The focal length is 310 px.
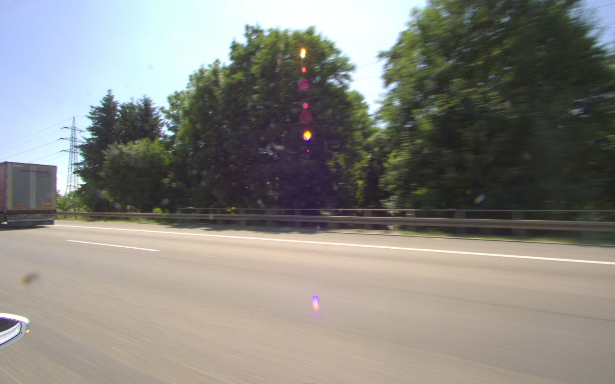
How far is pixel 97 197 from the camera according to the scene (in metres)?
34.5

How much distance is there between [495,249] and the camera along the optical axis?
9925 mm

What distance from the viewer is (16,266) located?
769 centimetres

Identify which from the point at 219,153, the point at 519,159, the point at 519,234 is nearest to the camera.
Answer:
the point at 519,234

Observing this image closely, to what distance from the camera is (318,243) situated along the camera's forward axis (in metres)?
11.9

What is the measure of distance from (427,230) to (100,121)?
37560mm

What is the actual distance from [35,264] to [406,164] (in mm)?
14686

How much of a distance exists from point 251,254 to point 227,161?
1859 cm

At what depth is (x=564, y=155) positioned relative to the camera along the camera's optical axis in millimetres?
14516

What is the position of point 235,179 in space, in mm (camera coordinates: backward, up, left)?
(-26931, 1530, 6170)

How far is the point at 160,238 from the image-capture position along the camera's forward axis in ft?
44.8

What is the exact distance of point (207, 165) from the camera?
1109 inches

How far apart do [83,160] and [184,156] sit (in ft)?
41.8

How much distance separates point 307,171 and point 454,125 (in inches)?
361

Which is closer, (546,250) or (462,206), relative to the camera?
(546,250)

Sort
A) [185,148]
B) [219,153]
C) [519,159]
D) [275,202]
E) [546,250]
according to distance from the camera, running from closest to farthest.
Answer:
[546,250]
[519,159]
[275,202]
[219,153]
[185,148]

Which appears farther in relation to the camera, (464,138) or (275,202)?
(275,202)

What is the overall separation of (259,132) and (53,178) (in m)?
13.8

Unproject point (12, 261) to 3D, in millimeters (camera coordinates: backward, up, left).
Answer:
(-8260, -1622, 7761)

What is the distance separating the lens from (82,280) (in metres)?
6.29

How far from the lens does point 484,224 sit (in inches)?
481

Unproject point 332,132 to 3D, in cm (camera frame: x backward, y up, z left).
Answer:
(-2732, 543, -215)

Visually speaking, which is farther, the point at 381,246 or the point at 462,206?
the point at 462,206
